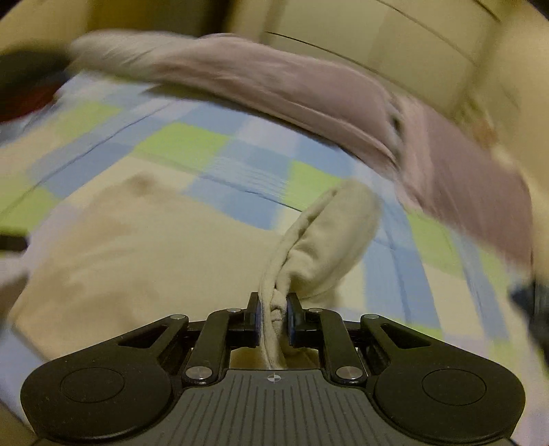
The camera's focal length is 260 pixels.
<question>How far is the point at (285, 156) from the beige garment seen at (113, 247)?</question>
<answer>42.5 cm</answer>
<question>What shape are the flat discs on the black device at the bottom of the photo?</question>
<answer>They are round, like circles.</answer>
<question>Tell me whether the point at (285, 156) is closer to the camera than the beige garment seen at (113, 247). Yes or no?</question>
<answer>No</answer>
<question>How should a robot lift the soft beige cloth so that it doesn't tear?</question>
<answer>Pinch a fold and lift gently</answer>
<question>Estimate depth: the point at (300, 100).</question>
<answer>61.3 cm</answer>
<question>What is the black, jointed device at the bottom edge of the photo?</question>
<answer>A robot gripper</answer>
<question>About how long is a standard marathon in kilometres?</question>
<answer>About 42 kilometres</answer>
